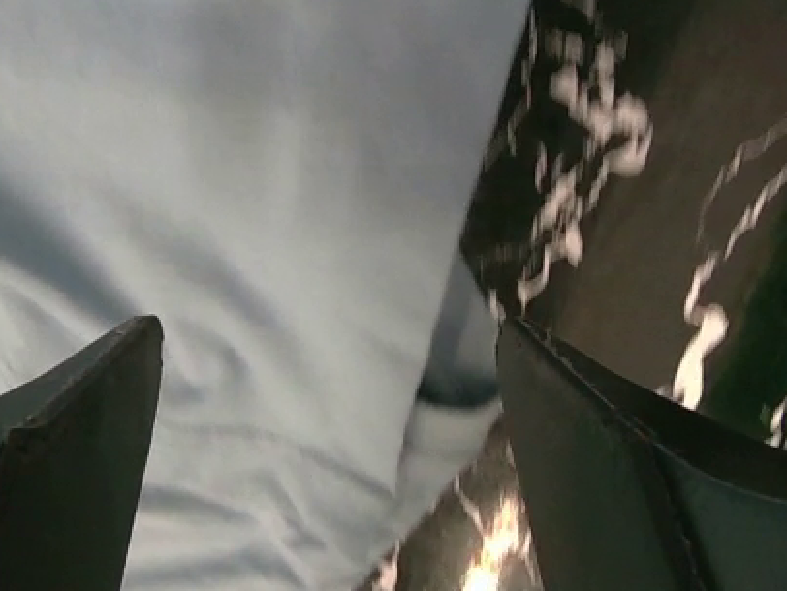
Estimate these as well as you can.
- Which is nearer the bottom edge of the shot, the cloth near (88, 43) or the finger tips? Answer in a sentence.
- The finger tips are closer to the bottom edge than the cloth near (88, 43).
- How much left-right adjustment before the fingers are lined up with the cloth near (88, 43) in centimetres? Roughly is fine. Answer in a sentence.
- With respect to the gripper tips, the lateral displacement of the cloth near (88, 43) is 6 centimetres to the left.
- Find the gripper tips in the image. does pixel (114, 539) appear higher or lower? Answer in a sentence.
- Pixel (114, 539) is lower in the image.
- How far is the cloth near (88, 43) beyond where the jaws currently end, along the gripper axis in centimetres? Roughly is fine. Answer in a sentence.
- The cloth near (88, 43) lies ahead of the gripper tips, along the gripper axis, by 8 centimetres.
